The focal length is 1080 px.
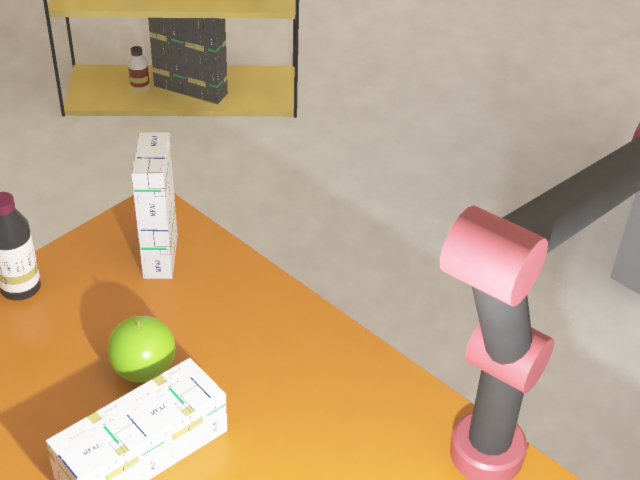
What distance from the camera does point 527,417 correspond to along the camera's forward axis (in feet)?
6.85

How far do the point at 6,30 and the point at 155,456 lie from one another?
215.5cm

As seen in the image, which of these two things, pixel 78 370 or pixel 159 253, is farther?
pixel 159 253

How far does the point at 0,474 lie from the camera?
4.001 feet

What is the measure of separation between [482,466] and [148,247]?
52.0cm

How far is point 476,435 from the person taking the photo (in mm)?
1208

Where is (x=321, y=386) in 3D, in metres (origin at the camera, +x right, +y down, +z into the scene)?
(0.002, 0.181, 1.328)

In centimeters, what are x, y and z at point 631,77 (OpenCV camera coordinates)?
(86.0, -44.9, 297.6)

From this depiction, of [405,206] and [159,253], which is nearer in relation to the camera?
[159,253]

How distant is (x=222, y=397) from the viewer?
1228 mm

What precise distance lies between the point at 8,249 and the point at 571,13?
2292 mm

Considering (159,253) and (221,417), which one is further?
(159,253)

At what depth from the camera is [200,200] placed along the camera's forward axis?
2.54 m

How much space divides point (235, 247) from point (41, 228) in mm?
1071

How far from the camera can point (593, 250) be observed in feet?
8.03

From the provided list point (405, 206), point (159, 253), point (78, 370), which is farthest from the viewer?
point (405, 206)

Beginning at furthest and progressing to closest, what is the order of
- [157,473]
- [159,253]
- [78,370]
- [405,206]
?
[405,206], [159,253], [78,370], [157,473]

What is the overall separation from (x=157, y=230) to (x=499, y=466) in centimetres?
52.7

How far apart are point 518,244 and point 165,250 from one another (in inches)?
25.10

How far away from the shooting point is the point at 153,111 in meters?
2.77

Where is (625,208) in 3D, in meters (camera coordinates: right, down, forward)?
(0.726, -0.075, 2.561)

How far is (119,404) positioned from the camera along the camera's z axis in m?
1.21

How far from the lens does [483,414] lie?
117.9 centimetres
